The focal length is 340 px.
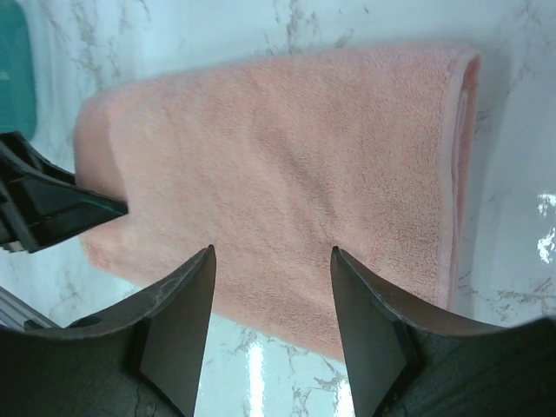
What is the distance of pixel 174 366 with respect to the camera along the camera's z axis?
9.0cm

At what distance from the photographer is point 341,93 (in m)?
0.190

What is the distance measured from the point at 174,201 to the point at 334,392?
19.5 cm

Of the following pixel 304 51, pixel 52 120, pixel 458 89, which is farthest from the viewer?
pixel 52 120

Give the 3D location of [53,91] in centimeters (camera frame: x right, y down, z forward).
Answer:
(-28.4, -15.0, 42.8)

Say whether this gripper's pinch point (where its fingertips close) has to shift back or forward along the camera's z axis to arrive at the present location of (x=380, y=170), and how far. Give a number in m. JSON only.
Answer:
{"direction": "forward", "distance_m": 0.039}

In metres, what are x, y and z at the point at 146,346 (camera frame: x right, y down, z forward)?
(-0.028, 0.029, 0.071)

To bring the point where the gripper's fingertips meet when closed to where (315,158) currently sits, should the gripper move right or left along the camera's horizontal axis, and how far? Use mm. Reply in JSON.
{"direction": "right", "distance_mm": 26}

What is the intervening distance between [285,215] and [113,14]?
283mm

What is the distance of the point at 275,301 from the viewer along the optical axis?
0.244 metres

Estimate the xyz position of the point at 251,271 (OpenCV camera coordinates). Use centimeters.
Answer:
(-1.8, 4.6, 25.1)

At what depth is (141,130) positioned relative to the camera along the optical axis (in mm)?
289

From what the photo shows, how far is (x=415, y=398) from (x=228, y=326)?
0.260 meters

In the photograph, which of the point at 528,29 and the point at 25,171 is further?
the point at 25,171

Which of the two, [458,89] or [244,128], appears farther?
[244,128]

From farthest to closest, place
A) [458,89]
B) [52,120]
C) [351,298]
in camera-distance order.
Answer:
[52,120] > [458,89] > [351,298]

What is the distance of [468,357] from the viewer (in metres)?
0.047

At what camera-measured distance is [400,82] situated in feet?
0.563

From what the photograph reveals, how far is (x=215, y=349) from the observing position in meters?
0.320

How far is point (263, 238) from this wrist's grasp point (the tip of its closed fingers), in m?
0.092

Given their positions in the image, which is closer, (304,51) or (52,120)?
(304,51)

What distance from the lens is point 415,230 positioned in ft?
0.600

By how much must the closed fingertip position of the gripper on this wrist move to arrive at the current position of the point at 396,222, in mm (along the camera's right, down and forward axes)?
(68, -13, 39)

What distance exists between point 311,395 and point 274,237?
0.435 ft

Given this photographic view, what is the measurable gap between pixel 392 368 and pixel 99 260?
1.208 ft

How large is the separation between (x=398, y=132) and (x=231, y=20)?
0.531ft

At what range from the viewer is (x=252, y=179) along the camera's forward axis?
0.775ft
